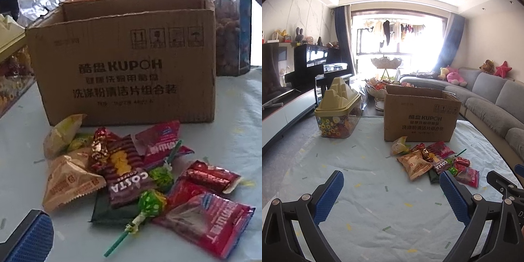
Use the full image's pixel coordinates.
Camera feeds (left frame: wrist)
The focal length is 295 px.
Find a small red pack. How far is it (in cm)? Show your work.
Pixel: (211, 176)
Edge pixels: (187, 168), (235, 187)
Size in pixels = √((235 − 187)² + (187 − 168)²) = 52 px
Real size ≈ 5.1 cm
Depth = focal length × real size / size in pixels = 295 × 5.1 / 52 = 28.9 cm
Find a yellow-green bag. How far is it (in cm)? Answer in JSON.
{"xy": [63, 133], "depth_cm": 32.8}
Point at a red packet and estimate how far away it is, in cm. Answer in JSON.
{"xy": [211, 222], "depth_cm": 23.4}
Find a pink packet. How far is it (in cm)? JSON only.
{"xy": [161, 143], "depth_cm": 30.9}
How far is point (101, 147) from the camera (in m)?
0.295
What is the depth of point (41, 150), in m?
0.353
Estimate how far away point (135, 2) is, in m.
0.422
